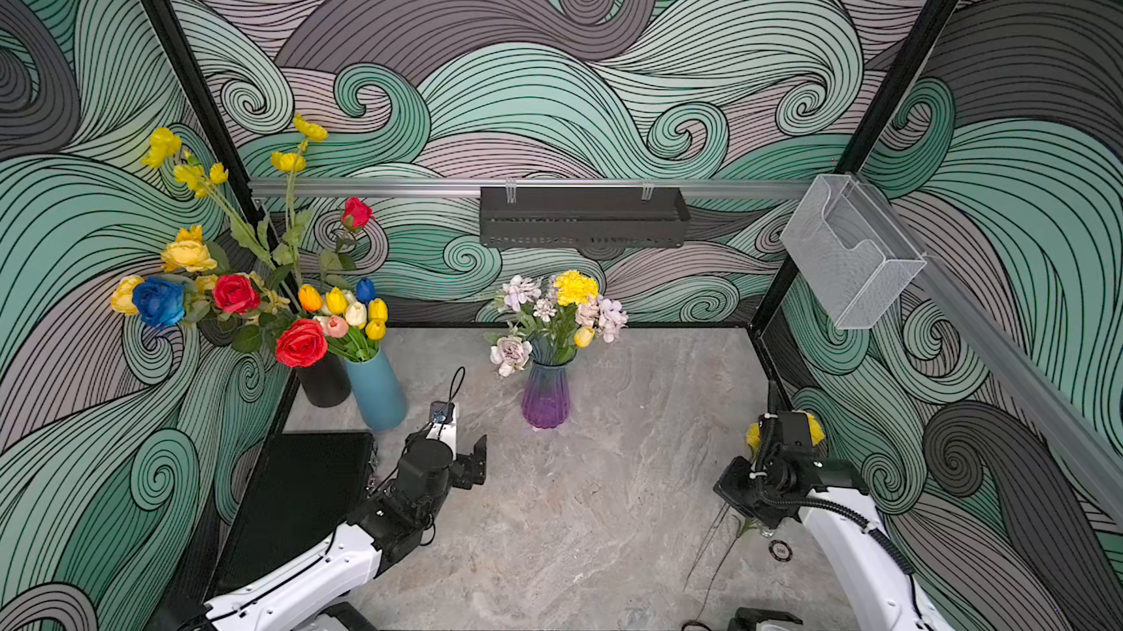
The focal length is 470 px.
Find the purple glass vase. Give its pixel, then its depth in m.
(544, 408), 0.991 m
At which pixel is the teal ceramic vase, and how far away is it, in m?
(380, 395), 0.951 m
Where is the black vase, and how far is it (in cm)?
(331, 384), 104.4 cm
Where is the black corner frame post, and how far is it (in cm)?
(768, 305), 121.4 cm
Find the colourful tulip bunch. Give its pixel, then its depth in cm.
(353, 321), 77.2 cm
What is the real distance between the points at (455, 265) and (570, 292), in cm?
45.2
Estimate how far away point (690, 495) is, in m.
0.940
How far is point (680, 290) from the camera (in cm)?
121.0
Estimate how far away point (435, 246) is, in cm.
110.9
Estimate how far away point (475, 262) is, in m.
1.145
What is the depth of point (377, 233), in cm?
108.2
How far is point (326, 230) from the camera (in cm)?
106.9
